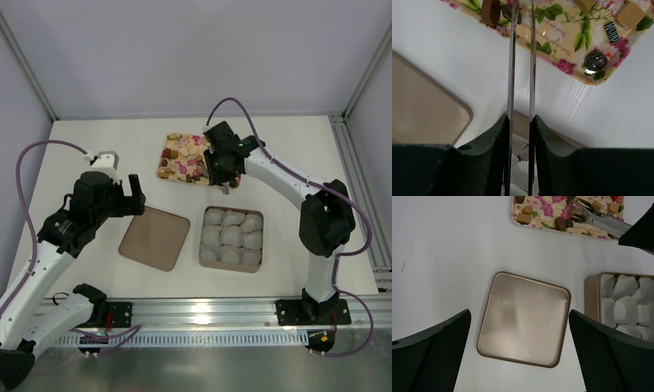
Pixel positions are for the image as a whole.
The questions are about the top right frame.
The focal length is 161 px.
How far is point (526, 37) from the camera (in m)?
0.219
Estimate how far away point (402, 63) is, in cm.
26.0
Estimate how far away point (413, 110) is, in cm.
29.3
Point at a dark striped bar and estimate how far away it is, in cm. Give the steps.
Location: (612, 32)
Edges: (607, 22), (615, 42)
Apparent span = √((615 − 607)² + (42 − 22)²) = 22 px
Real span ≈ 2.6 cm
Depth = focal length × real span ÷ apparent span = 161 × 2.6 ÷ 22 = 19.0 cm
